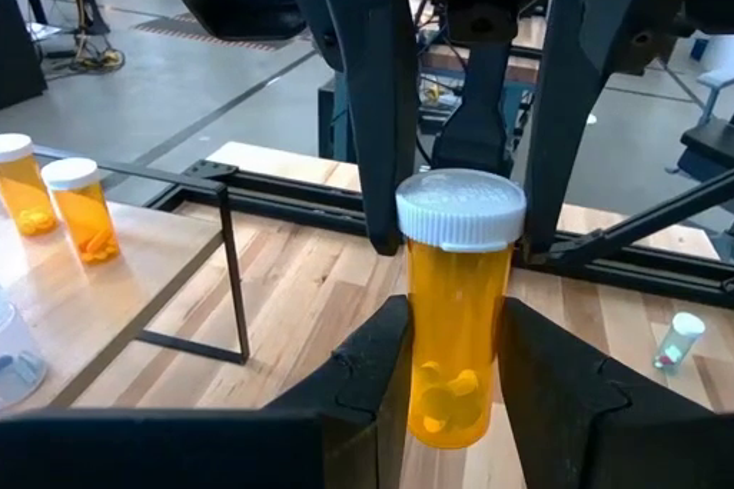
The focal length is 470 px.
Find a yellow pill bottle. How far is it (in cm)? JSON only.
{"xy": [460, 205], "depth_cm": 9.1}
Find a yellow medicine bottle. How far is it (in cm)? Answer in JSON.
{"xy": [70, 176], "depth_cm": 25.8}
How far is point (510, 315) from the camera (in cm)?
9.5
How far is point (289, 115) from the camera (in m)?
2.951
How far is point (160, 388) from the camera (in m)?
0.386
